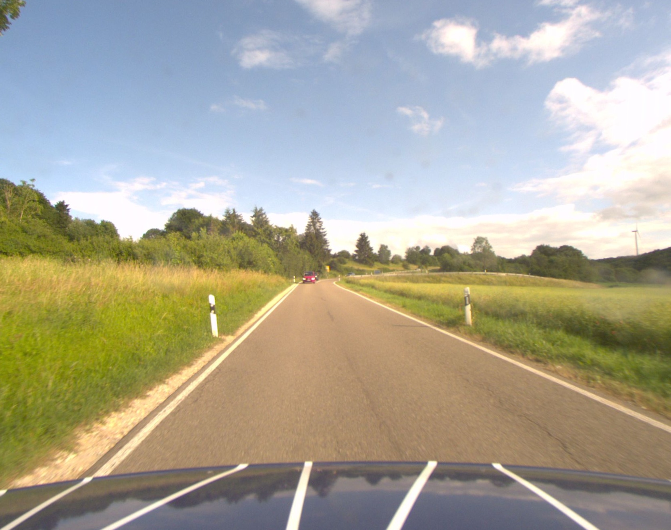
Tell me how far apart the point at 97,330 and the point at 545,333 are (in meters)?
9.61

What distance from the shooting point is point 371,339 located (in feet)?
29.6

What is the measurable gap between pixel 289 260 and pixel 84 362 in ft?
165

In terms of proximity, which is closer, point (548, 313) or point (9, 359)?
point (9, 359)

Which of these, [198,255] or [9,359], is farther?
[198,255]

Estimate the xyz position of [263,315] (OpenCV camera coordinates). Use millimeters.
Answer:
(-3040, 2082, 14873)

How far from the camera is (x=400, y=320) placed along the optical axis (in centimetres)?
1229

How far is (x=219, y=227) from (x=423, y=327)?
58609mm

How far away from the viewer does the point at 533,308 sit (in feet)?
33.5

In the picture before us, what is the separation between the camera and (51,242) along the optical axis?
41919 mm

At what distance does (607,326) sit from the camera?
7057 mm

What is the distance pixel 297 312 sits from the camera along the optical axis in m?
15.6

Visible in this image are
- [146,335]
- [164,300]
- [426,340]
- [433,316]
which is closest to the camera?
[146,335]

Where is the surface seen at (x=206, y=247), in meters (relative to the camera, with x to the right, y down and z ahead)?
(-8.76, -1.16, 24.07)

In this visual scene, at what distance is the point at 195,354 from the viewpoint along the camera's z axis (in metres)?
7.22

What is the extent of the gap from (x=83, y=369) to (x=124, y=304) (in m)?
4.24

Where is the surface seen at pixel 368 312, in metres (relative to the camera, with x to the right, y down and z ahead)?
(1.24, 1.93, 14.92)

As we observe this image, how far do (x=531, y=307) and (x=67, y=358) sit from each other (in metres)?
10.4

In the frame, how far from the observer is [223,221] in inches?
2528

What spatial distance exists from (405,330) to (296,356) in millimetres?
3970

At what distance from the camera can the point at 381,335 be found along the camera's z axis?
963cm

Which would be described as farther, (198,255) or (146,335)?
(198,255)

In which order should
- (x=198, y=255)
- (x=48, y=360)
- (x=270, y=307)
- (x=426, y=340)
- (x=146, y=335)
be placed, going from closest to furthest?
(x=48, y=360)
(x=146, y=335)
(x=426, y=340)
(x=270, y=307)
(x=198, y=255)
